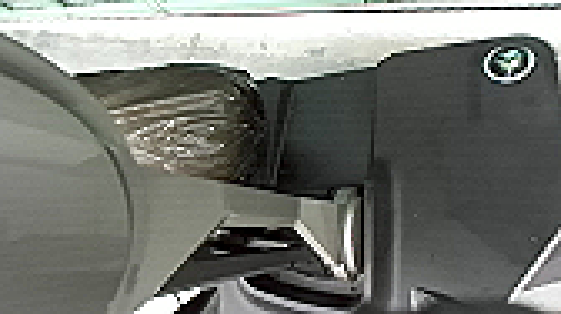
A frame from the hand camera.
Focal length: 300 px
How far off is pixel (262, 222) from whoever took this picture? 24.6 centimetres
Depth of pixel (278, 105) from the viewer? 55.1 centimetres
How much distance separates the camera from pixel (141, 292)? 15.0 centimetres
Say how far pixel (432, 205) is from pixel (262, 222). 25.9 centimetres
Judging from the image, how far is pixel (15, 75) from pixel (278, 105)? 46.2 centimetres
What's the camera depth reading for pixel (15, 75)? 10.3 centimetres
